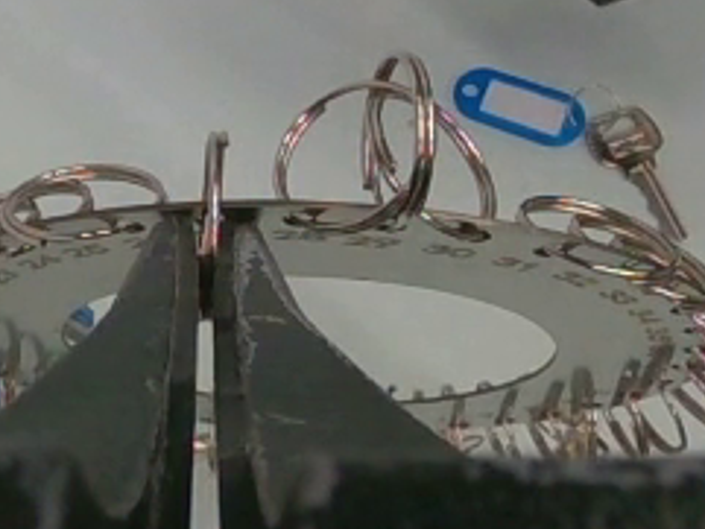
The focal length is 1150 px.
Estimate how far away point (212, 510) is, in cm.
8.0
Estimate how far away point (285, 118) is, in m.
0.427
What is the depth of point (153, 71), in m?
0.444
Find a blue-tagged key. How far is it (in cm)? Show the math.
Position in the image: (507, 100)
Edge pixels: (458, 84), (582, 128)
Size in pixels = √((582 - 458)² + (128 - 84)²) = 132 px
Actual size ≈ 4.7 cm
Distance = focal length × actual size / size in pixels = 1150 × 4.7 / 132 = 40.9 cm
